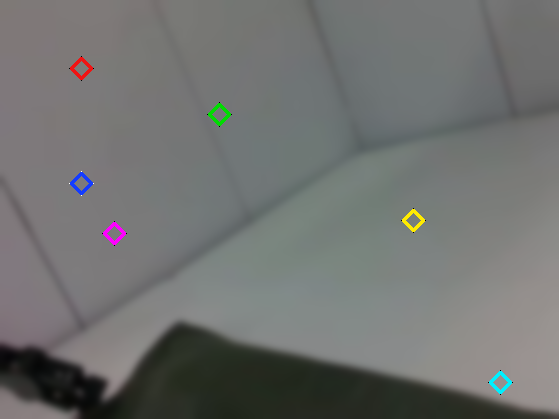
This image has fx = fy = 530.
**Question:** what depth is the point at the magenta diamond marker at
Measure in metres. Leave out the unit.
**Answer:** 0.909

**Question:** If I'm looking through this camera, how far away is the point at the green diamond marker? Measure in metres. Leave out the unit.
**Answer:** 1.054

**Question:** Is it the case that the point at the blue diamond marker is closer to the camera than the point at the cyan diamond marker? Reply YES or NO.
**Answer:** NO

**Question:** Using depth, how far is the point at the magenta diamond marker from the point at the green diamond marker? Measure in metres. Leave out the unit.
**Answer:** 0.316

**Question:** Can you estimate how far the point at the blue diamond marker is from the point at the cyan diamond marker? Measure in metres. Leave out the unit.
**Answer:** 0.724

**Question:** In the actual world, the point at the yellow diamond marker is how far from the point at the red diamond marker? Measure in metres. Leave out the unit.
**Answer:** 0.591

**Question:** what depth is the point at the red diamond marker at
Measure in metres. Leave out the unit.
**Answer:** 0.883

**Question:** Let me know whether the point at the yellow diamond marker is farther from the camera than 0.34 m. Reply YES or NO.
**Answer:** YES

